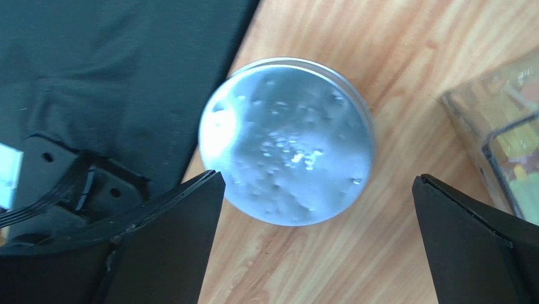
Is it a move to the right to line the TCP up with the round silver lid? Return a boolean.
False

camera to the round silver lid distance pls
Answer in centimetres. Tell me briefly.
Relative to the camera, the round silver lid sits at a depth of 15.9 cm.

